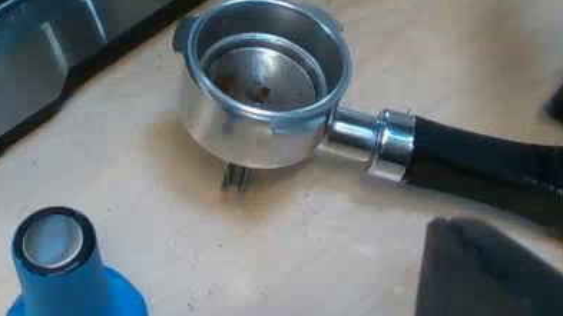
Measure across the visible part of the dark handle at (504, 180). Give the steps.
Physical span ≈ 2.5 cm
Opposite edges: (496, 206), (518, 141)
Span in the image = √((518 − 496)² + (206 − 141)²) = 69 px
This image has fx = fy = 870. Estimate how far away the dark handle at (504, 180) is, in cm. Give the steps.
Distance = focal length × physical span ÷ span in the image = 870 × 2.5 ÷ 69 = 31.5 cm
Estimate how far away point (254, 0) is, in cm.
32.5
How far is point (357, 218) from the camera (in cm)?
33.9
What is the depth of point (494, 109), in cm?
37.2
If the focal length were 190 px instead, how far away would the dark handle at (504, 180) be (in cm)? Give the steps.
Distance = focal length × physical span ÷ span in the image = 190 × 2.5 ÷ 69 = 6.9 cm
